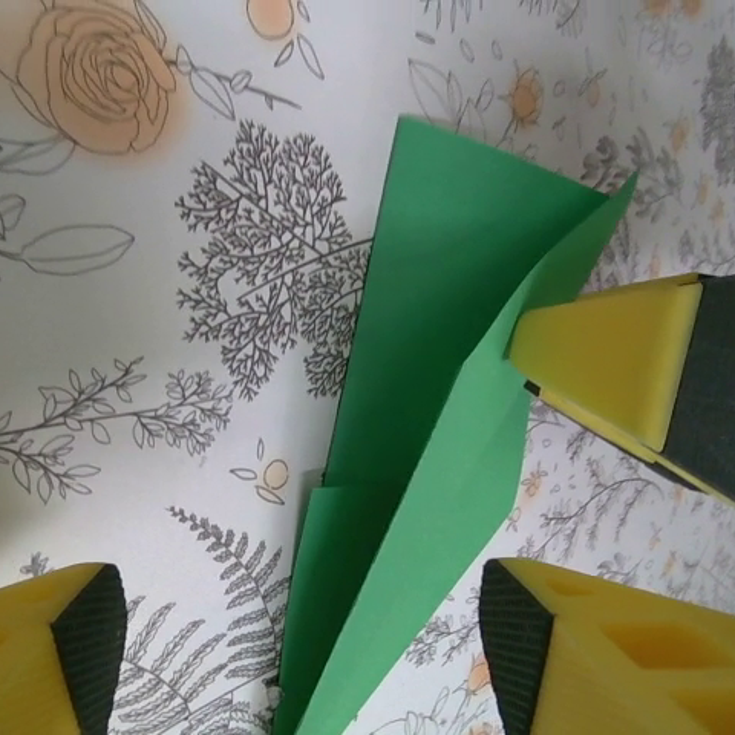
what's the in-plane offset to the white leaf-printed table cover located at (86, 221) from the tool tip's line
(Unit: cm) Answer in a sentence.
Getting the TCP in line with the white leaf-printed table cover takes 3.8 cm to the left and 4.9 cm up.

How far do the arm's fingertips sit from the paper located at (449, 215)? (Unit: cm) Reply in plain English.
Distance from the fingertips to the paper located at (449, 215): 11.5 cm.

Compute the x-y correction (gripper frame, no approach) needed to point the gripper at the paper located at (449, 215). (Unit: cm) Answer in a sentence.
The sideways and vertical offset from the gripper's axis to the paper located at (449, 215) is 4.3 cm to the right and 3.8 cm up.

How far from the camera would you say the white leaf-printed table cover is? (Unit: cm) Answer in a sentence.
The estimated depth of the white leaf-printed table cover from the camera is 10.6 cm.

